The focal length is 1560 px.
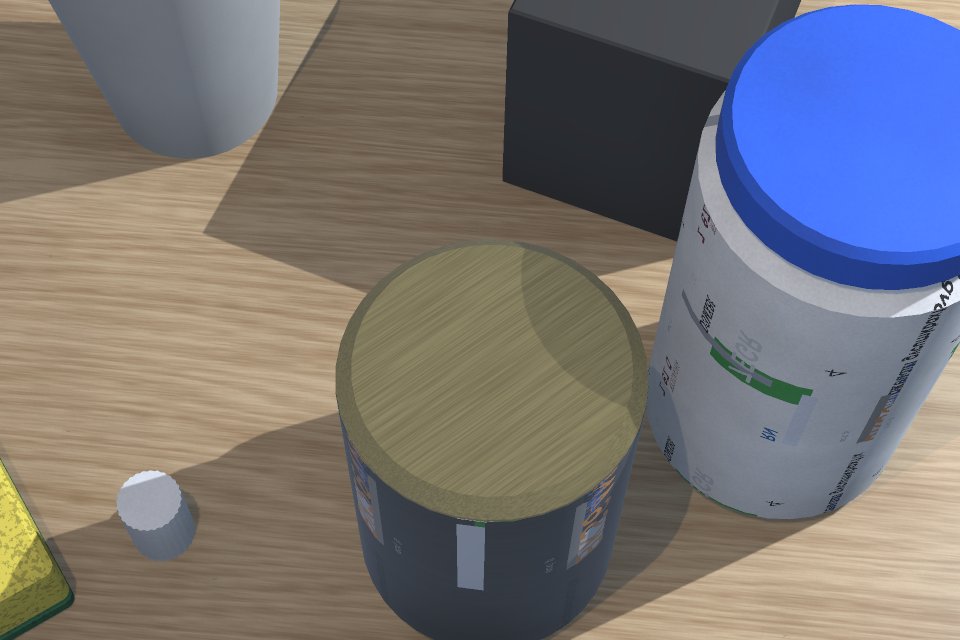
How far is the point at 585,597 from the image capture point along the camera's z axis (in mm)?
435

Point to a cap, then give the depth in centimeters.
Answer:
(156,515), 43.7 centimeters

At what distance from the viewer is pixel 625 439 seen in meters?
0.359

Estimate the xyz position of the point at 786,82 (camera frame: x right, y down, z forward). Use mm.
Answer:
(70, -54, 355)

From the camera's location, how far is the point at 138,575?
0.455 m

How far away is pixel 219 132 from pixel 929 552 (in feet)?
0.851

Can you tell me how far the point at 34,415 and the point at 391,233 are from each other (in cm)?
12.6

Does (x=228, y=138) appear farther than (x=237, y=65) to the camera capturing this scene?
Yes

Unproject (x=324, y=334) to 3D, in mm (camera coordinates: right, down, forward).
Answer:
(-49, 5, 493)

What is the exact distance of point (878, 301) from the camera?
34.8 centimetres

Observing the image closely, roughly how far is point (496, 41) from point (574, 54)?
0.105 m

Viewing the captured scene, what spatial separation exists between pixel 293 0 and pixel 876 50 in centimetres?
25.8

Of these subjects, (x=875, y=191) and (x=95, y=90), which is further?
(x=95, y=90)

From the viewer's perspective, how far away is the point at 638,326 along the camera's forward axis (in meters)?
0.495

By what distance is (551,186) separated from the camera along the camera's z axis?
0.511m

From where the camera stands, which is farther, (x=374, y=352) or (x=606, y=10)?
(x=606, y=10)

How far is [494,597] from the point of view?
0.399 meters

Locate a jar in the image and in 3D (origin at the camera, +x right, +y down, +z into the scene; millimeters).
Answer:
(814,263), at (73, -12, 342)

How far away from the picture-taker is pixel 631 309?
49.8 centimetres
